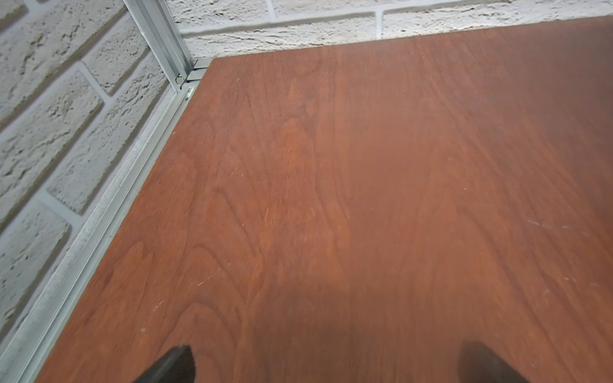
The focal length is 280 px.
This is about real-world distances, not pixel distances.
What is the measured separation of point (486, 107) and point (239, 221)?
0.23 m

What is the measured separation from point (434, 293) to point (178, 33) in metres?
0.43

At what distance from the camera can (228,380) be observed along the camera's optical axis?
6.33 inches

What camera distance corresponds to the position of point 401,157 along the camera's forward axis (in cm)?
23.1

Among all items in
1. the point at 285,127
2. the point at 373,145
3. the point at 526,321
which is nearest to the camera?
the point at 526,321

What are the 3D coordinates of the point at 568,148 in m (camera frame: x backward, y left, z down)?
(-0.203, -0.203, -0.031)

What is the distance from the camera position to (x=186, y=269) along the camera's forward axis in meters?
0.21

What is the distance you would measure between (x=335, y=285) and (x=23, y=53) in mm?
300

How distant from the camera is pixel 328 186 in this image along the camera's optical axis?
0.23 m

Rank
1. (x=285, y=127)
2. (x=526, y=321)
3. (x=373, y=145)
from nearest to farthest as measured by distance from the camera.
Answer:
(x=526, y=321) < (x=373, y=145) < (x=285, y=127)

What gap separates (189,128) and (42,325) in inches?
7.70

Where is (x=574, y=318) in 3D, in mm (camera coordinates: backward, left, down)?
(-141, -143, 64)

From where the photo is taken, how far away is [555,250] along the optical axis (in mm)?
163

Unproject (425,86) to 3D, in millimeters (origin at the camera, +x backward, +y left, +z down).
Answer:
(-281, -121, -100)

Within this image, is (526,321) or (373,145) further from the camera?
(373,145)

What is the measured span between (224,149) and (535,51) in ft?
1.10

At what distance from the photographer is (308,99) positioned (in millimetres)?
303

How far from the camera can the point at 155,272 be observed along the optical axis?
215 millimetres

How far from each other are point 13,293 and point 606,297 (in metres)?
0.39

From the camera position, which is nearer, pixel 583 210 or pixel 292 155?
pixel 583 210

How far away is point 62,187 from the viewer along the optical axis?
26.9 cm

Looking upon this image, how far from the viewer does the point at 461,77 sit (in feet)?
0.91
